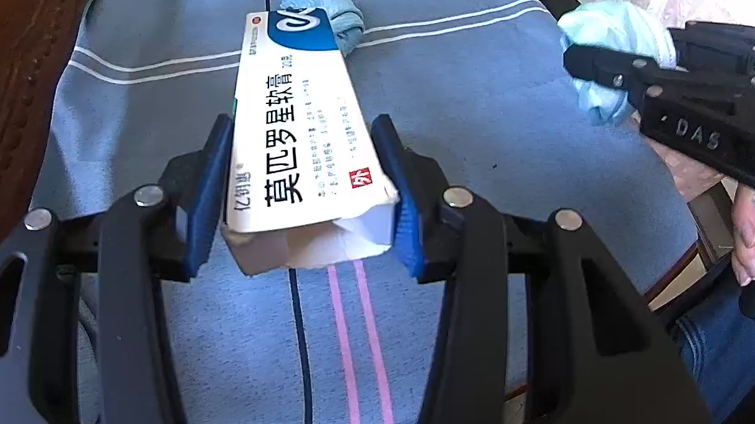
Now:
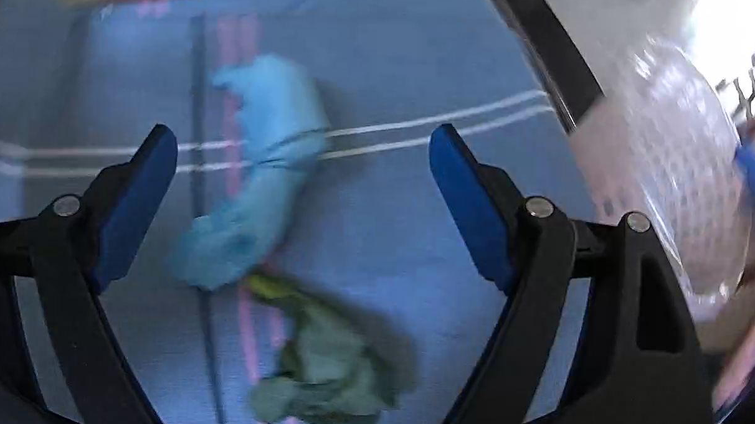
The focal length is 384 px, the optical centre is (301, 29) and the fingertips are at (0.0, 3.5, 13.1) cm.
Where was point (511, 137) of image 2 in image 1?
[511, 27]
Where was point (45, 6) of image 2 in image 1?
out of view
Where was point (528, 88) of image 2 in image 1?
out of view
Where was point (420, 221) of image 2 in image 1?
[443, 80]
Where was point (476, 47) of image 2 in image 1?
out of view
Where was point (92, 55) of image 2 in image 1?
[184, 8]
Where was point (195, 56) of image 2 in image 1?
out of view
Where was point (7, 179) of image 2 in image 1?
[116, 85]
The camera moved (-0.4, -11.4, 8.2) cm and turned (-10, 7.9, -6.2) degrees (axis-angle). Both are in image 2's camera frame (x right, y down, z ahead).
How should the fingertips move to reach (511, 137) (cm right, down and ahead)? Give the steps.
Same point in image 1: (511, 27)
Lens distortion: too large to triangulate
Depth by eye ≈ 23.6 cm
Right of the camera ≈ 15.0 cm
Down from the camera ≈ 7.7 cm
From the fingertips = (right, down, depth) - fingertips = (15.0, 7.7, 23.6) - (0.0, 3.5, 13.1) = (15.0, 4.2, 10.5) cm
Between the fingers? no
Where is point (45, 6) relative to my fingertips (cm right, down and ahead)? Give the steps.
Same point in image 1: out of view, so can't triangulate
Depth by eye ≈ 22.1 cm
Right of the camera ≈ -17.6 cm
Down from the camera ≈ -1.6 cm
From the fingertips = (right, down, depth) - fingertips = (-17.6, -1.6, 22.1) - (0.0, 3.5, 13.1) = (-17.6, -5.1, 9.0) cm
Between the fingers? no
